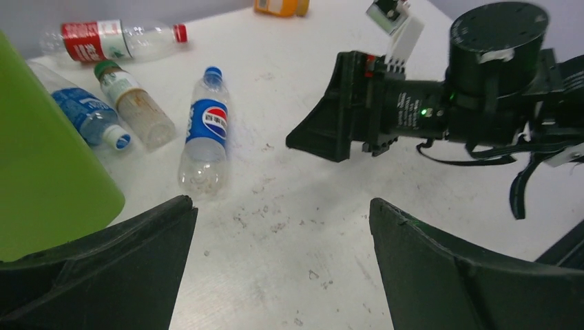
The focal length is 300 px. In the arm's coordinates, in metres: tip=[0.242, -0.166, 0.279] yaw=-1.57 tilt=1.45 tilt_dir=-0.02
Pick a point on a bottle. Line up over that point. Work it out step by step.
Bottle: at (140, 113)
Going straight down, the gripper lands at: (260, 295)
Gap right in the picture ≈ -0.190 m
Gap up in the picture ≈ 0.232 m
Picture right, in the arm's axes = (cos(yaw), sin(yaw)) = (cos(-1.57), sin(-1.57)) = (0.001, -1.000)
Picture up, in the arm's axes = (-sin(yaw), cos(yaw)) = (1.000, 0.001)
Move = gap right × picture right + gap up × picture up = -0.190 × (0.001, -1.000) + 0.232 × (1.000, 0.001) = (0.232, 0.190) m
Target = tip + move = (0.242, -0.166) + (0.232, 0.190) = (0.474, 0.024) m
Length of the move = √(0.232² + 0.190²) = 0.300 m
Lined up before moving (within 0.02 m)? 0.300 ≥ 0.02, so no
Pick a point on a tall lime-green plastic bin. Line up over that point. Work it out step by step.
Tall lime-green plastic bin: at (61, 197)
Going straight down, the gripper lands at: (260, 295)
Gap right in the picture ≈ -0.209 m
Gap up in the picture ≈ 0.068 m
Picture right, in the arm's axes = (cos(yaw), sin(yaw)) = (cos(-1.57), sin(-1.57)) = (0.001, -1.000)
Picture up, in the arm's axes = (-sin(yaw), cos(yaw)) = (1.000, 0.001)
Move = gap right × picture right + gap up × picture up = -0.209 × (0.001, -1.000) + 0.068 × (1.000, 0.001) = (0.068, 0.209) m
Target = tip + move = (0.242, -0.166) + (0.068, 0.209) = (0.310, 0.043) m
Length of the move = √(0.068² + 0.209²) = 0.220 m
Lined up before moving (within 0.02 m)? 0.220 ≥ 0.02, so no
